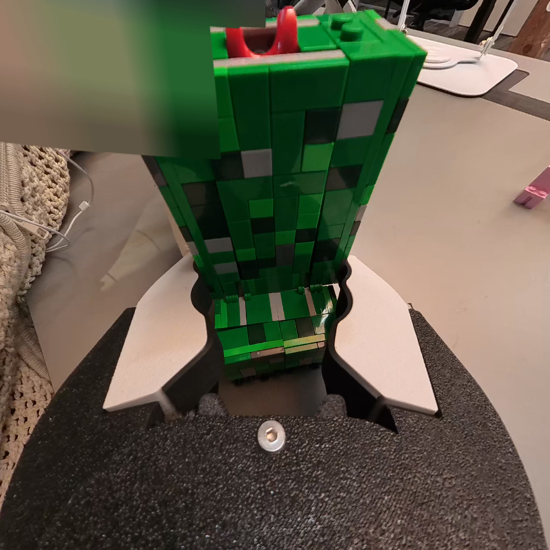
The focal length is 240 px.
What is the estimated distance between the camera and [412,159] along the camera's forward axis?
0.861 feet

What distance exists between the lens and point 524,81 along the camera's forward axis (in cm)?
35.0

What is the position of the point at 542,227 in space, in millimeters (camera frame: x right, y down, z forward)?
(234, -42, 207)

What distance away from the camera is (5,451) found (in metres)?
0.140

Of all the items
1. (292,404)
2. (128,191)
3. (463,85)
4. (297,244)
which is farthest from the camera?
(463,85)

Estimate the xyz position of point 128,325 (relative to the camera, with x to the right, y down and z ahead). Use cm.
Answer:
(-5.0, 1.7, 8.0)

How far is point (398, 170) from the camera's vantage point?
0.253 meters

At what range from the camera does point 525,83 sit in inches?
13.64

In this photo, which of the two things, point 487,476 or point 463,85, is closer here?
point 487,476

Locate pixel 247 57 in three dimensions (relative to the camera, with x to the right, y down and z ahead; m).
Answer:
(-0.006, -0.048, 0.051)

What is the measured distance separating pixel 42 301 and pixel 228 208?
20.2 centimetres

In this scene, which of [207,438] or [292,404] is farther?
[292,404]

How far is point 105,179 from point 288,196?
277mm

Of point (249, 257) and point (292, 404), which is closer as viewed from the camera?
point (249, 257)

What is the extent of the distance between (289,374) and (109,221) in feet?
0.714

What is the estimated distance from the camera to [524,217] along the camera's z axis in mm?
214

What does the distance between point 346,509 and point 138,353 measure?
63 mm

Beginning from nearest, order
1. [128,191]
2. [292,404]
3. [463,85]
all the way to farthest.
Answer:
[292,404] < [128,191] < [463,85]

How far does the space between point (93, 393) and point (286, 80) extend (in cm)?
8.8

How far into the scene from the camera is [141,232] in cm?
21.7

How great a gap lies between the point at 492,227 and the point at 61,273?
37.3 centimetres

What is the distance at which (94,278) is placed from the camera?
0.634 feet

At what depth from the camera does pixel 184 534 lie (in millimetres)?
38
